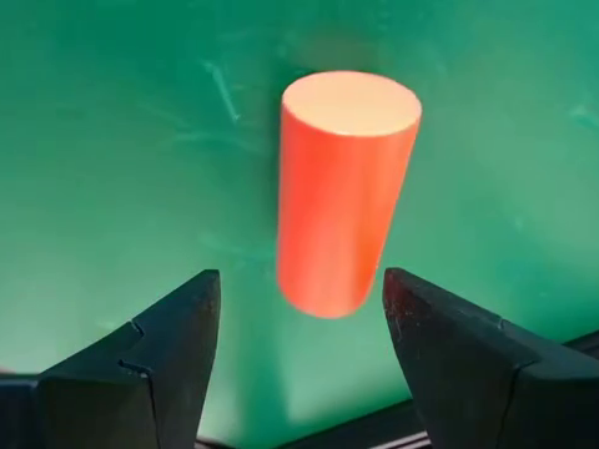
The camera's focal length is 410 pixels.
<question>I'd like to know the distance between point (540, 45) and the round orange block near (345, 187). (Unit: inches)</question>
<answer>2.7 inches.</answer>
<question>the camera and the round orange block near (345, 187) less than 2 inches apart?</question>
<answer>No.</answer>
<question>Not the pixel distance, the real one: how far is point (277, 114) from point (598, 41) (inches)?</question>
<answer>3.4 inches.</answer>
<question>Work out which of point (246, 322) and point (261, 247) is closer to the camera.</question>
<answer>Point (261, 247).</answer>
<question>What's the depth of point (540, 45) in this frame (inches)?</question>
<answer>4.4 inches.</answer>
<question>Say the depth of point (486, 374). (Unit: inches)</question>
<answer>2.7 inches.</answer>
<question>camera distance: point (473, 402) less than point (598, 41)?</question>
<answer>Yes.</answer>
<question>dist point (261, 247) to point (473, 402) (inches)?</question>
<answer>3.9 inches.</answer>
